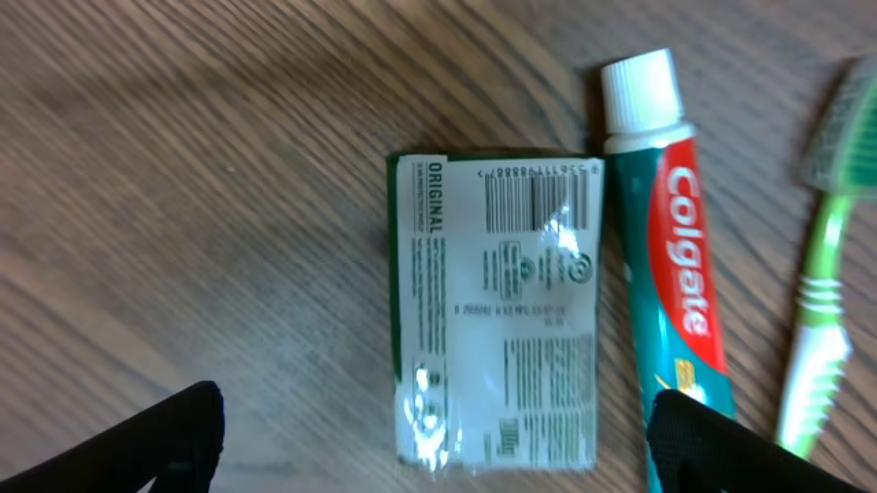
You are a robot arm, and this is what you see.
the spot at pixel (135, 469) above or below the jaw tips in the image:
below
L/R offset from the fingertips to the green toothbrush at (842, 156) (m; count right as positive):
+0.11
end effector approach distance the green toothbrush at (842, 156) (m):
0.04
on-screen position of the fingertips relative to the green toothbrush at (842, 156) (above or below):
below
